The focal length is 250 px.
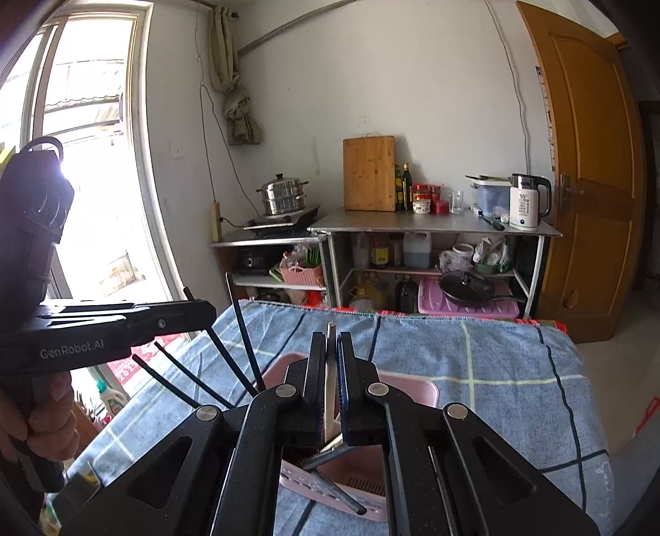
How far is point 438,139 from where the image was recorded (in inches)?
46.55

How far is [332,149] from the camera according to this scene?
142.3 centimetres

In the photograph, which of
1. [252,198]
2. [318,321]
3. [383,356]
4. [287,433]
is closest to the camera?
[287,433]

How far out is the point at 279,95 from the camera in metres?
1.344

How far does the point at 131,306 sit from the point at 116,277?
407.2cm

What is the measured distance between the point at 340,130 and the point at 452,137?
0.667m

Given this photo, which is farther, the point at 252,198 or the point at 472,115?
the point at 252,198

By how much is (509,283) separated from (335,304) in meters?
1.030

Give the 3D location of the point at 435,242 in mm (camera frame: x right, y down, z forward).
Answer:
(629, -204, 1392)

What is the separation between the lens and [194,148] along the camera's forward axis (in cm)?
117.4

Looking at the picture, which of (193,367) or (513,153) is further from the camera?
(513,153)

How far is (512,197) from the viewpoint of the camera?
84.3cm

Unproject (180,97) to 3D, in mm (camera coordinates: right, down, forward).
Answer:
(-838, -1017, 977)

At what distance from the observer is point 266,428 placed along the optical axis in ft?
0.199

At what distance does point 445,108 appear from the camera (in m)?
1.085

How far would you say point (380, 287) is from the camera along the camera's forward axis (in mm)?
1587

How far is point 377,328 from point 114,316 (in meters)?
0.434

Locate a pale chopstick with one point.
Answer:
(330, 371)
